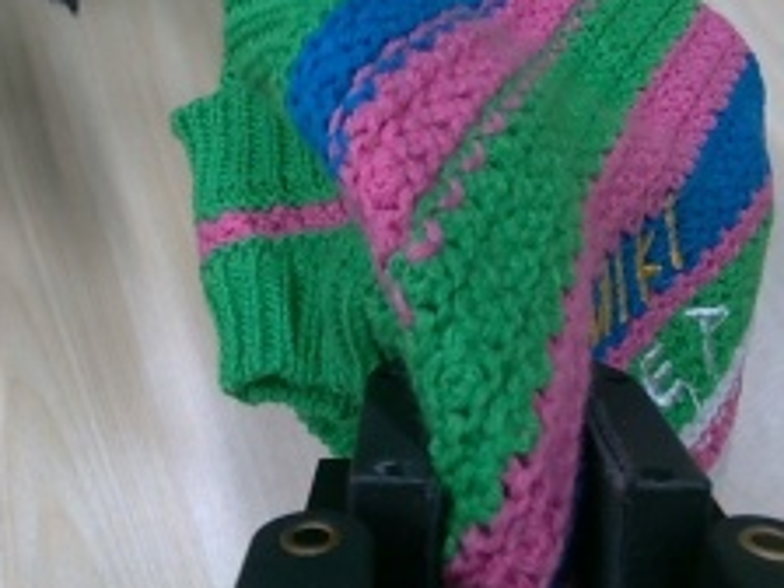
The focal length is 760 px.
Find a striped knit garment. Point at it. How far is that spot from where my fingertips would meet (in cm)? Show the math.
Where the fingertips would meet: pixel (479, 404), depth ≈ 11.2 cm
Striped knit garment: pixel (519, 204), depth ≈ 8.5 cm
Ahead = object depth − fingertip depth = 8.5 − 11.2 = -2.7 cm
Right of the fingertips ≈ 0.2 cm
Down from the fingertips ≈ -2.4 cm
Total distance = √(ahead² + right² + down²) = √((-2.7)² + 0.2² + (-2.4)²) = 3.6 cm
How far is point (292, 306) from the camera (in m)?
0.120
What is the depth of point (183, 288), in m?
0.223
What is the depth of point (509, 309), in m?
0.080
